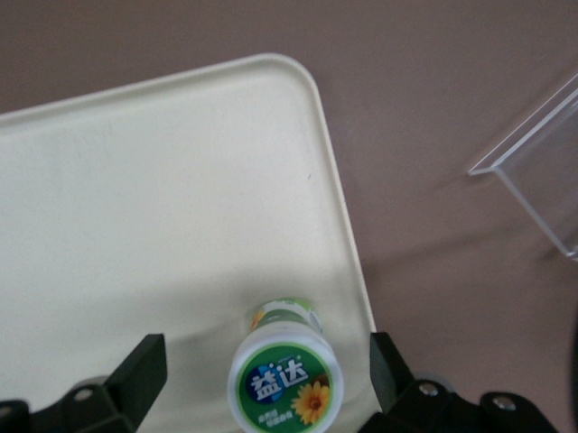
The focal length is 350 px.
Q: Which way, up or down in the wrist camera picture, should the jaws move so they point straight at the green gum at column 284, row 379? Reply in plain English.
A: Per the wrist feed, pointing the jaws at the green gum at column 284, row 379 needs a move down.
Q: Which way, up or down in the wrist camera picture, should the jaws move so they point straight at the cream tray at column 163, row 180? Reply in plain English.
A: Per the wrist feed, pointing the jaws at the cream tray at column 163, row 180 needs a move up.
Q: Tell me the sideways offset of the cream tray at column 163, row 180 relative to the end effector. Reply in plain English.
A: The lateral shift required before the jaws line up with the cream tray at column 163, row 180 is 0.082m left.
Q: Distance the end effector must still advance to come level with the cream tray at column 163, row 180? Reply in plain English.
A: Only counting the approach direction, the cream tray at column 163, row 180 is forward of the fingertip plane by 0.097m.
